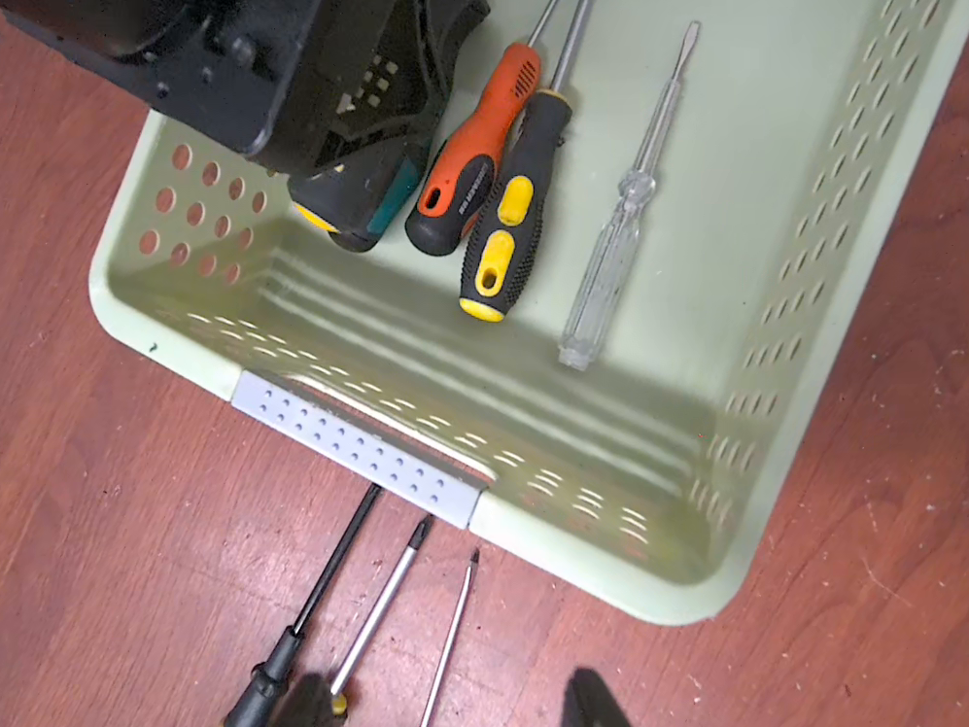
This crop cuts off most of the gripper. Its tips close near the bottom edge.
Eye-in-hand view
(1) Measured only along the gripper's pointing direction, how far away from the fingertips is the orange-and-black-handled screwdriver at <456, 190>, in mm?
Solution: About 183 millimeters
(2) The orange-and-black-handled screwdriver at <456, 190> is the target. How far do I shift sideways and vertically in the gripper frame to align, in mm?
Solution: 5 millimeters left and 26 millimeters up
